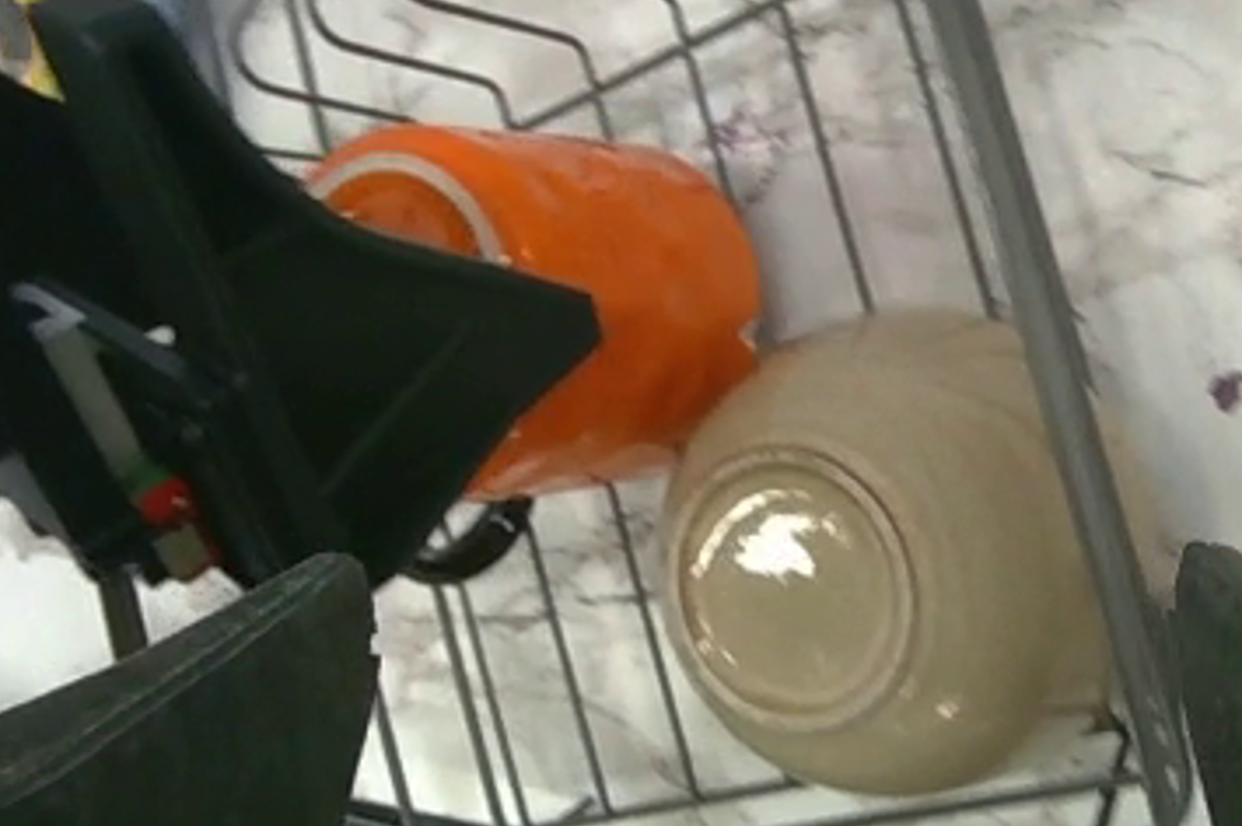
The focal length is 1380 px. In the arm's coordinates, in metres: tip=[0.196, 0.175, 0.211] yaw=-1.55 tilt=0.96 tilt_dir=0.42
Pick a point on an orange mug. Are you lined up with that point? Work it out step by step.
Orange mug: pixel (624, 222)
Going straight down, the gripper lands at: (1204, 468)
Gap right in the picture ≈ -0.113 m
Gap up in the picture ≈ 0.058 m
Picture right, in the arm's axes = (cos(yaw), sin(yaw)) = (cos(-1.55), sin(-1.55)) = (0.021, -1.000)
Picture up, in the arm's axes = (-sin(yaw), cos(yaw)) = (1.000, 0.021)
Move = gap right × picture right + gap up × picture up = -0.113 × (0.021, -1.000) + 0.058 × (1.000, 0.021) = (0.056, 0.114) m
Target = tip + move = (0.196, 0.175) + (0.056, 0.114) = (0.252, 0.289) m
Distance to move = √(0.056² + 0.114²) = 0.127 m
Lined up (within 0.02 m)? 0.127 ≥ 0.02, so no
